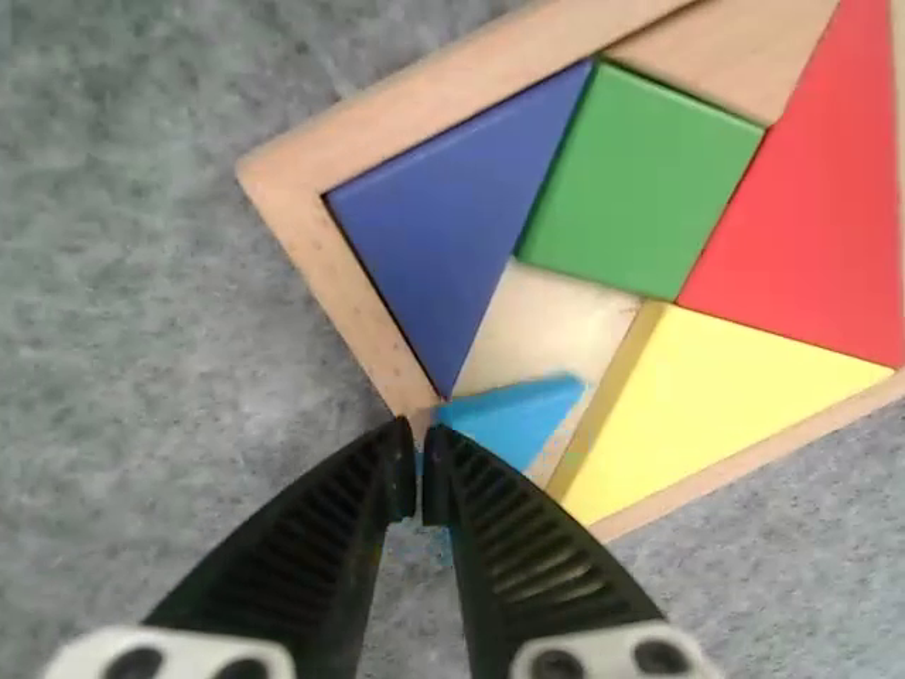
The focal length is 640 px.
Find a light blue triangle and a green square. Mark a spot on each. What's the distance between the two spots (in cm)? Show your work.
Light blue triangle: at (516, 413), depth ≈ 14.1 cm
Green square: at (637, 186), depth ≈ 12.1 cm
Difference in the image plane ≈ 5.0 cm
Depth difference = 14.1 − 12.1 = 2.0 cm
Distance = √(difference in the image plane² + depth difference²) = √(5.0² + 2.0²) = 5.4 cm
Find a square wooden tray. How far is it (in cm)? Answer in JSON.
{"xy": [355, 128], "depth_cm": 10.5}
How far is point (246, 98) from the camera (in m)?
0.107
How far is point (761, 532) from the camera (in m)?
0.196
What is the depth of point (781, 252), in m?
0.138
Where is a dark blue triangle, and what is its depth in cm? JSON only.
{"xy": [440, 241], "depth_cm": 11.8}
